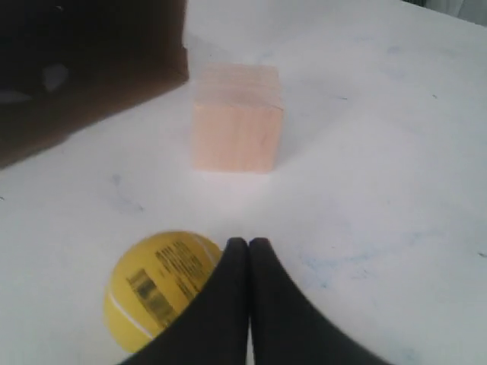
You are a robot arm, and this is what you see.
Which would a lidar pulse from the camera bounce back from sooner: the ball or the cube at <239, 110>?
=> The ball
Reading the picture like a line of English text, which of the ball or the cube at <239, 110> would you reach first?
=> The ball
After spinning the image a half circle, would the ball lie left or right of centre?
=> Right
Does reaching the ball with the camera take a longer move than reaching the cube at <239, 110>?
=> No
